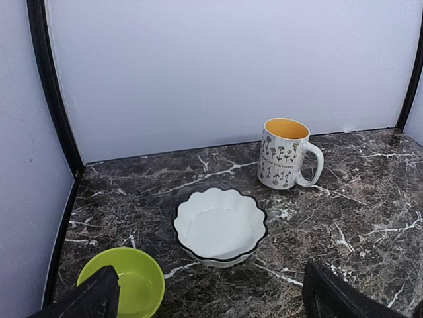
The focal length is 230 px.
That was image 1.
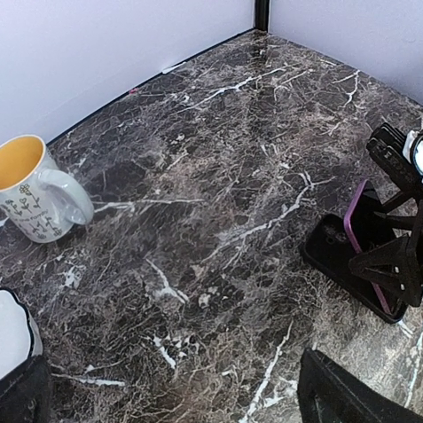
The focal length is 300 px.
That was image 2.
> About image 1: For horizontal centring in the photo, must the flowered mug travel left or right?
left
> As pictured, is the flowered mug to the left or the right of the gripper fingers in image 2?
left
